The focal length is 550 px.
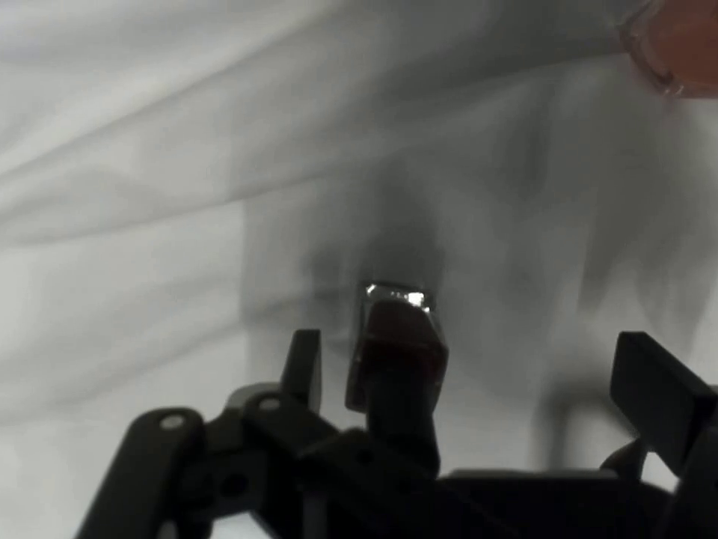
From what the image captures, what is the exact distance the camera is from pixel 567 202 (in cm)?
18.2

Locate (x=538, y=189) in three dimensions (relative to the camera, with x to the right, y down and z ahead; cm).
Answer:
(5.9, -2.6, 18.0)

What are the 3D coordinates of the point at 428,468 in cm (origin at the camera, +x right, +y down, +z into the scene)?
(1.6, 4.6, 12.7)

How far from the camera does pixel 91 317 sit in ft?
0.659

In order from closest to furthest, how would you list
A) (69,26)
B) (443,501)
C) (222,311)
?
(443,501)
(69,26)
(222,311)

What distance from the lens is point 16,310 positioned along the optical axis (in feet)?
0.657

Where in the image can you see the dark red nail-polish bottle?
(404, 349)

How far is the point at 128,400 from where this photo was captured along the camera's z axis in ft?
0.701

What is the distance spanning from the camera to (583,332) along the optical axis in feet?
0.654

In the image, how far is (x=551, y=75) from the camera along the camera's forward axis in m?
0.167

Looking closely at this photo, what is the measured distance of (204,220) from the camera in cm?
18.6

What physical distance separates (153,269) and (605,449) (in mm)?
186

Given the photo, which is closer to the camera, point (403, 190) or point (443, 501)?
point (443, 501)

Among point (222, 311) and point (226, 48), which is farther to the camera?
point (222, 311)

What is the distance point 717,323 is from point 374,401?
0.135 meters

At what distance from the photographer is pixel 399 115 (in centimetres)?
17.2

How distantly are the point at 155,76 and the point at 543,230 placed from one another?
0.134 m

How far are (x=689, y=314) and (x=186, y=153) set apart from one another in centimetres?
18.3
